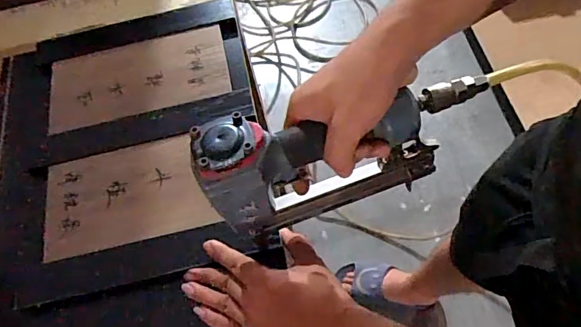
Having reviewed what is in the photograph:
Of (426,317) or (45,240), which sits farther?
(426,317)

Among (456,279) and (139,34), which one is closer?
(139,34)

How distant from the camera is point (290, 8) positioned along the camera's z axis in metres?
1.83

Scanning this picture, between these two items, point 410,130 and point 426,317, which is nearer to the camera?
point 410,130

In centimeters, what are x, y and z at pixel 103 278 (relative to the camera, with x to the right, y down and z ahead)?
(-20.5, 12.6, 51.7)

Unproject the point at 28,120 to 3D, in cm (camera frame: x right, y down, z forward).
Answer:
(-35.1, -5.8, 63.0)

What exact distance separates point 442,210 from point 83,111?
40.52 inches

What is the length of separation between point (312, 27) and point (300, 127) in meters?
1.42

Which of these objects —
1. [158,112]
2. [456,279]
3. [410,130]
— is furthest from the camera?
[456,279]

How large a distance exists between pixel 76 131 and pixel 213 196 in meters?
0.33

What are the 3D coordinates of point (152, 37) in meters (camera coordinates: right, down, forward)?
(-0.203, -0.186, 0.693)

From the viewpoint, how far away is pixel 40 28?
30.40 inches

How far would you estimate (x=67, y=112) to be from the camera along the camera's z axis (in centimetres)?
63.4

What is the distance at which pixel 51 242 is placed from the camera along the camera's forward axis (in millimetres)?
545

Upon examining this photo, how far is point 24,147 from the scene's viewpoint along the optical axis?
609 millimetres

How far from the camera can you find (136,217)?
55.3cm

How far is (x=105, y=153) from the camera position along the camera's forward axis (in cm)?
60.1

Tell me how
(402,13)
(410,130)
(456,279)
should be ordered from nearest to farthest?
(402,13)
(410,130)
(456,279)

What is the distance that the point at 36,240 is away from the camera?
549mm

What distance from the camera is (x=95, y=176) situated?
0.58m

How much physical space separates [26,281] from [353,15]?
1526 mm

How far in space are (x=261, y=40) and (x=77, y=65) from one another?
1175 mm

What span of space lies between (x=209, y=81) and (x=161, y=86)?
0.07 meters
